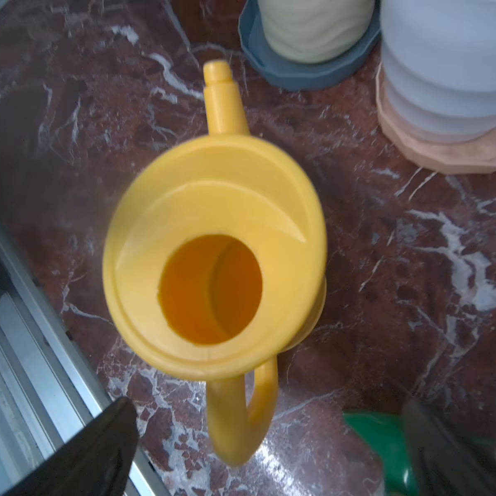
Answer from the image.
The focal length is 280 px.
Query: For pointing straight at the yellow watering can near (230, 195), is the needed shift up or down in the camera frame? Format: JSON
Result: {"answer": "up"}
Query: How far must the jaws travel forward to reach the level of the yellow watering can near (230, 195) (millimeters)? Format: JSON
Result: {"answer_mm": 51}
